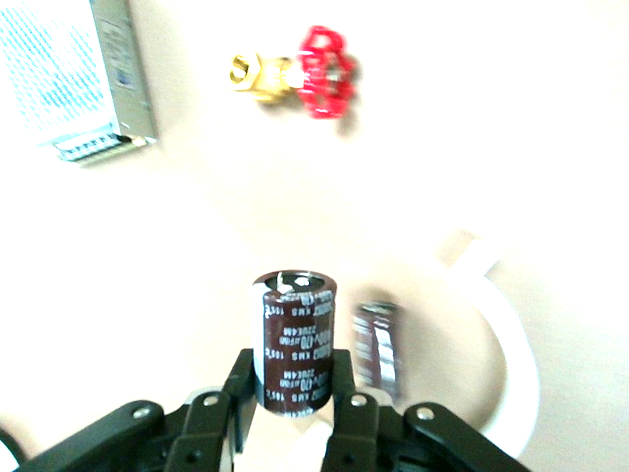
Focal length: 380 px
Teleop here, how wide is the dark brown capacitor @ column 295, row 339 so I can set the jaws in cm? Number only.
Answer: 2.9
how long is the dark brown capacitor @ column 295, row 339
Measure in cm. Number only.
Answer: 5.3
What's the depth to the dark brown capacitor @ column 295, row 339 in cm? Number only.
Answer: 13.0
